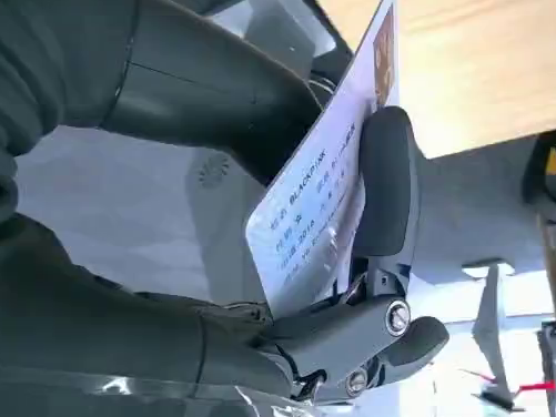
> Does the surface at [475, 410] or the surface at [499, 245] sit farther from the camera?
the surface at [475, 410]
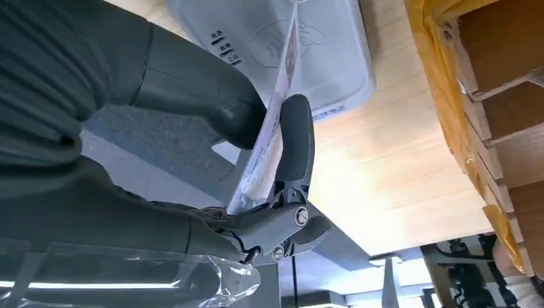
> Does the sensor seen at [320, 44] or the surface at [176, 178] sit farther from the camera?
the surface at [176, 178]
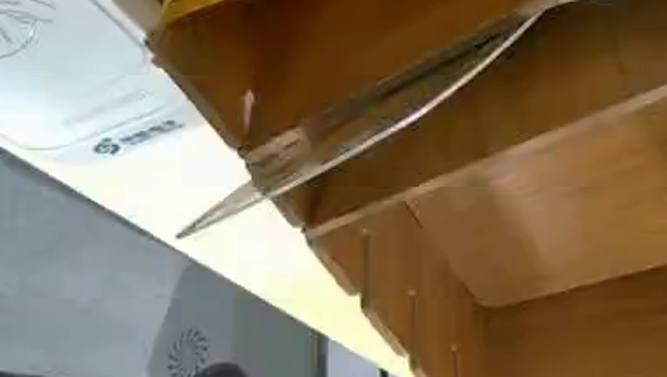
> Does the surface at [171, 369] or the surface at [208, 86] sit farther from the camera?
the surface at [171, 369]
